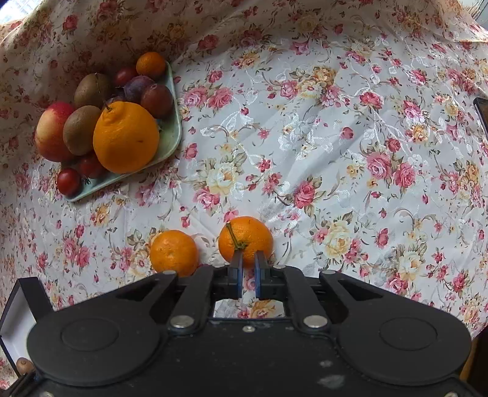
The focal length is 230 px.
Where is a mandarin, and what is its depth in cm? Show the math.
Position in the image: (246, 233)
Opposite edges: (220, 232), (272, 250)
Span in the image = √((272 − 220)² + (250 − 232)²) = 55 px
True span ≈ 4.2 cm
Distance = focal length × true span ÷ span in the image = 230 × 4.2 ÷ 55 = 17.6 cm
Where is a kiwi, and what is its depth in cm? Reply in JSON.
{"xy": [80, 124], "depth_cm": 16.6}
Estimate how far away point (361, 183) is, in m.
0.192
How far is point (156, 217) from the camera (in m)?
0.209
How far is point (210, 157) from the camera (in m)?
0.213
